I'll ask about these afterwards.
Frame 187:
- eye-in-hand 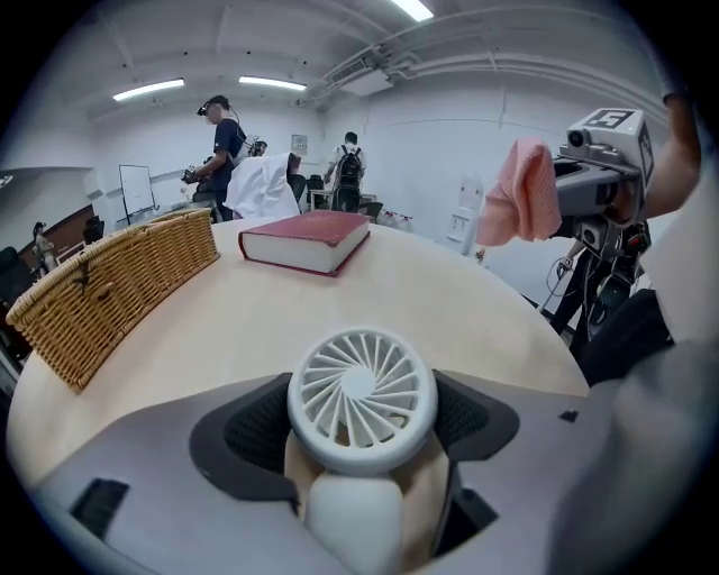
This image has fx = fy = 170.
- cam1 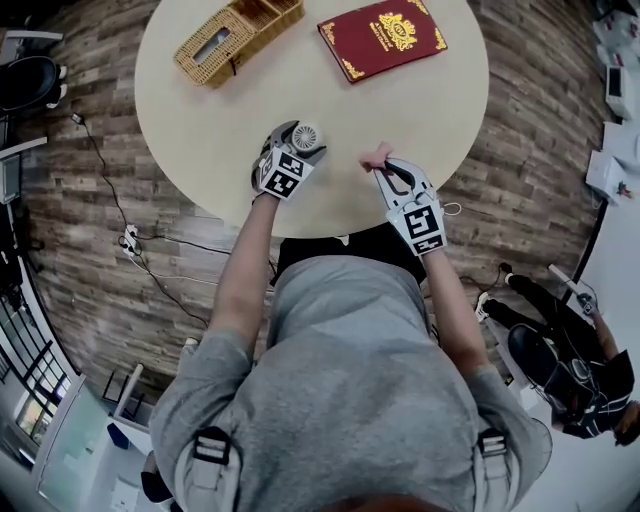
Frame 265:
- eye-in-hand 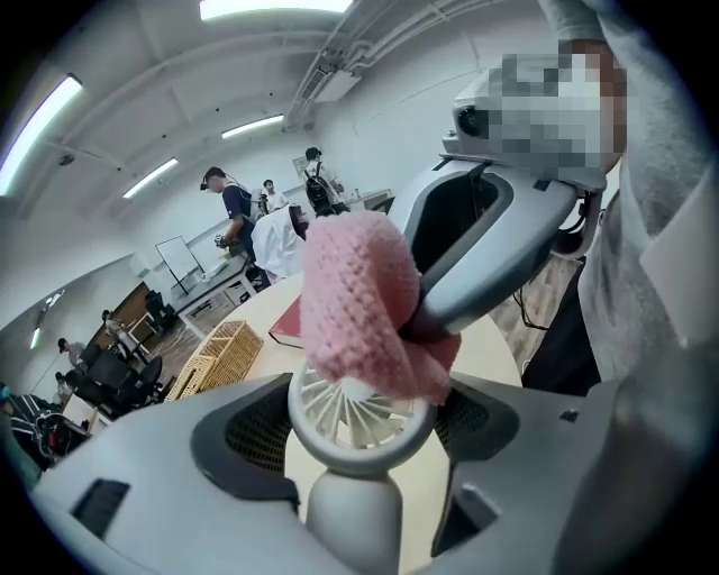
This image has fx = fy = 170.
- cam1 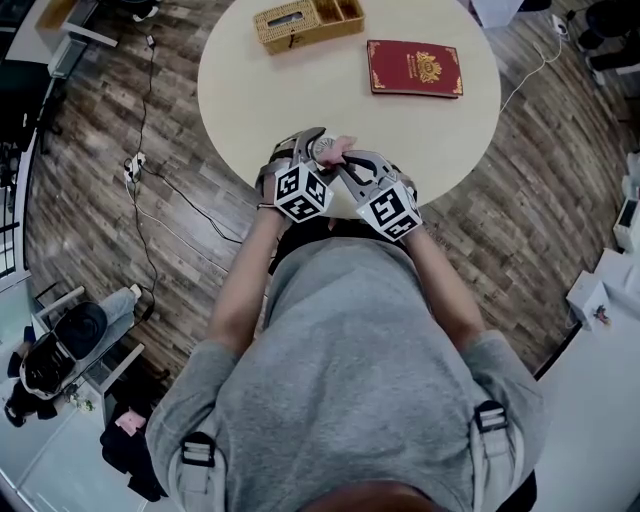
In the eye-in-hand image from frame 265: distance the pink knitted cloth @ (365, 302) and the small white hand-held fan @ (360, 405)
34 mm.
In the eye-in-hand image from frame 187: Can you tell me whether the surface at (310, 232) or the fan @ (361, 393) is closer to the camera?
The fan @ (361, 393).
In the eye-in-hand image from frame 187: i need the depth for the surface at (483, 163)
1607 mm.
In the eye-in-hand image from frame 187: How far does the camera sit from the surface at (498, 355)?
141 mm.
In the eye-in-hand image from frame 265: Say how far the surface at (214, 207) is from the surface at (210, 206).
93 mm.
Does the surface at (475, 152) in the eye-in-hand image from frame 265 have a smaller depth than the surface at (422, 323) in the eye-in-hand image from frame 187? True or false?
True.
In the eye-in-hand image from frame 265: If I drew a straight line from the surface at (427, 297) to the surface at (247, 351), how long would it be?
487 mm.
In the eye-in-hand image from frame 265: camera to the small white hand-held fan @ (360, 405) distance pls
49 mm.
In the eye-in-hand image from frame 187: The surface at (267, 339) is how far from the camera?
136 mm.
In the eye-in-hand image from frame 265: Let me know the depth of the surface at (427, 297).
70 mm.
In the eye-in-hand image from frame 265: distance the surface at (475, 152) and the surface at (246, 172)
5196 mm.
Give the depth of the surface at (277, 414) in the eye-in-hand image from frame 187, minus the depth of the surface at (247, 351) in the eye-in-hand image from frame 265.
-320 mm.
